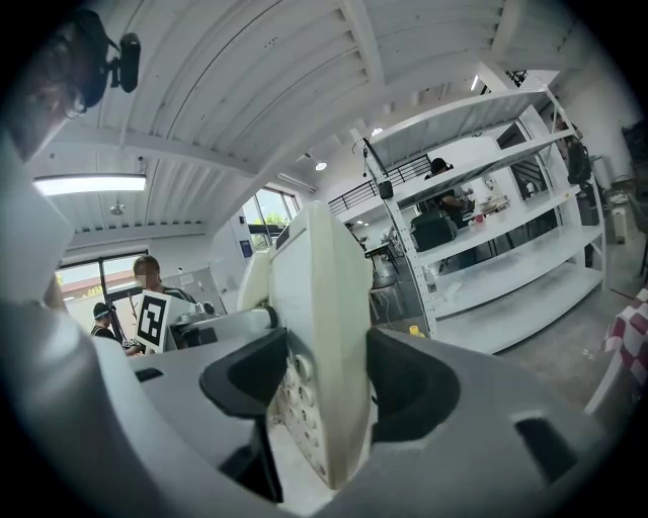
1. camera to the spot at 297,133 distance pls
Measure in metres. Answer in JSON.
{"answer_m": 1.54}
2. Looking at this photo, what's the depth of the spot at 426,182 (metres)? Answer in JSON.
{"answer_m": 0.75}
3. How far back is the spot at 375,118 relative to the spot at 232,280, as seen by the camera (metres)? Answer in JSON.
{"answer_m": 1.40}
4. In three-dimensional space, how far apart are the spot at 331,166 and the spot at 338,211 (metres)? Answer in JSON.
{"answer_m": 2.22}
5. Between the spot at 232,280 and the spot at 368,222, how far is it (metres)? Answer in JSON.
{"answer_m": 6.00}
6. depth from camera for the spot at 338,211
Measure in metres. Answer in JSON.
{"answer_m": 7.23}
